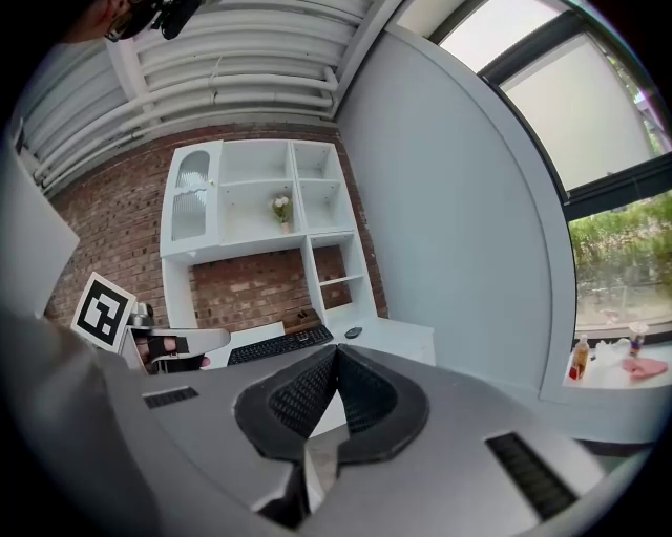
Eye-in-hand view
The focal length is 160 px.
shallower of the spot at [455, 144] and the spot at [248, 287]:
The spot at [455, 144]
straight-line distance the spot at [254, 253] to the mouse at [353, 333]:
70.2 centimetres
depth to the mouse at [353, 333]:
63.7 centimetres
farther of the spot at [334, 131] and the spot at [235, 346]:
The spot at [334, 131]
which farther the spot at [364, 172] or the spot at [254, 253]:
The spot at [364, 172]
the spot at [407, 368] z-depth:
6.9 centimetres
